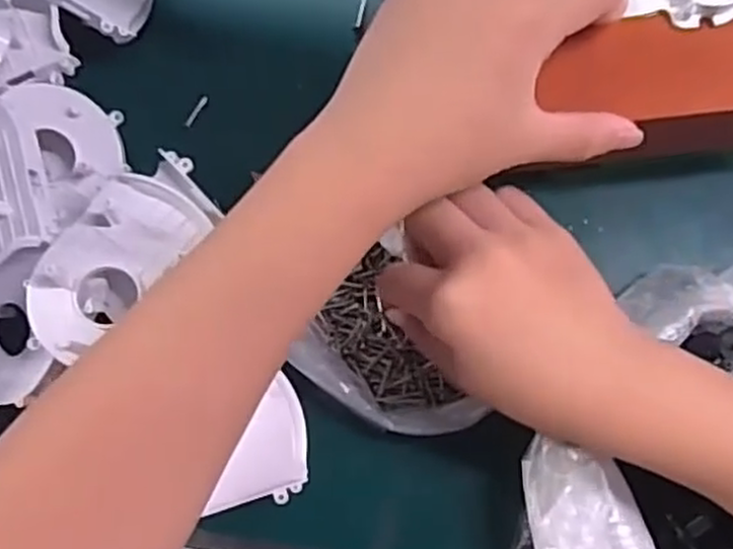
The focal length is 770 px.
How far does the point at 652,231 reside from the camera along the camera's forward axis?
14.57 inches

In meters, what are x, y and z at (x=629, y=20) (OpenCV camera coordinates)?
(0.106, -0.100, 0.321)

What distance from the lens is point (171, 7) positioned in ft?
1.319

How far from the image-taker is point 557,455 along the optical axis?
12.10 inches

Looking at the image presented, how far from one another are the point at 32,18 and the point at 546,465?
305 millimetres

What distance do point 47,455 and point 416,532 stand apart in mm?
165

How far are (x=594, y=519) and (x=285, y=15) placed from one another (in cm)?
28.8

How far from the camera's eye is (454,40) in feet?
0.874

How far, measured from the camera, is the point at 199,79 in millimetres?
395

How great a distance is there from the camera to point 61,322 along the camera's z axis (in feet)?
1.027

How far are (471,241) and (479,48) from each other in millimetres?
69

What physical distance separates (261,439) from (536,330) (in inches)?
5.07

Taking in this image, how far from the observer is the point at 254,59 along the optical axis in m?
0.404

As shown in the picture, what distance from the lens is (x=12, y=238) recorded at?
32.8 cm

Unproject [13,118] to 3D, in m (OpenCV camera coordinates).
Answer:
(-0.147, -0.063, 0.334)

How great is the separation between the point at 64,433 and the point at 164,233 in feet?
0.359

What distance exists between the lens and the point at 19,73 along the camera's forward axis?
36.6 cm

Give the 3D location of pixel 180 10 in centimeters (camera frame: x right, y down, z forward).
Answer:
(-9.2, -12.9, 40.2)
